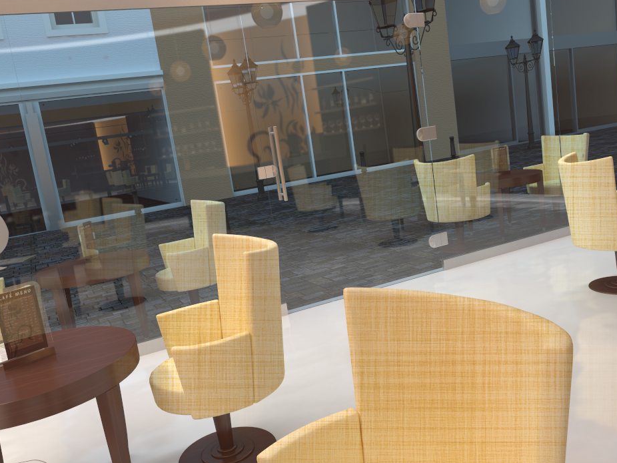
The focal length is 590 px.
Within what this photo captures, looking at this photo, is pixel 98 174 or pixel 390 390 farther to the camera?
pixel 98 174

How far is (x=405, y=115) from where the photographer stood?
5.28 metres

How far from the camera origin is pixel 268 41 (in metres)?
4.68

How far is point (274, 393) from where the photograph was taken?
345cm

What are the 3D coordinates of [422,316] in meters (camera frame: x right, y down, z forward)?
(0.31, 0.23, 1.59)

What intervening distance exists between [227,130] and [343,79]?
3.67 ft

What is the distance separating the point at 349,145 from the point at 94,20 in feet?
7.18

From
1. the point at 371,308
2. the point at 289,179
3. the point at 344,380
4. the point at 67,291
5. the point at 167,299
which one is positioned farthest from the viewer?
the point at 289,179

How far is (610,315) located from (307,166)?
251 centimetres

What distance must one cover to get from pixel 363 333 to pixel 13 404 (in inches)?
52.4

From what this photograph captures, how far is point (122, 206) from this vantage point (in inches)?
170

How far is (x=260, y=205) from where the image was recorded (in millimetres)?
4772

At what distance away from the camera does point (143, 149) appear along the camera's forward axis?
4350 millimetres

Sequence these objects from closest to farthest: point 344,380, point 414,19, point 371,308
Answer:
point 371,308
point 344,380
point 414,19

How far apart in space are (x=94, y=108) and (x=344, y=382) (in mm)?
2560

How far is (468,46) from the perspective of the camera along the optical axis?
18.1 ft

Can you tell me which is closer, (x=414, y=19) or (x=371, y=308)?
(x=371, y=308)

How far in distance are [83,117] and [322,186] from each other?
75.9 inches

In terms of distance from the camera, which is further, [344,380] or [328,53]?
[328,53]

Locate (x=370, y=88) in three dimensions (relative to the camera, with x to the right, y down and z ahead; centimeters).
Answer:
(53, -123, 511)

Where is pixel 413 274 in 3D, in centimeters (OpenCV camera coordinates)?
(97, 40, 547)

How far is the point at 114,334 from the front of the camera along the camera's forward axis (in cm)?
274

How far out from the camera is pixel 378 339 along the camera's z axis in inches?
64.6
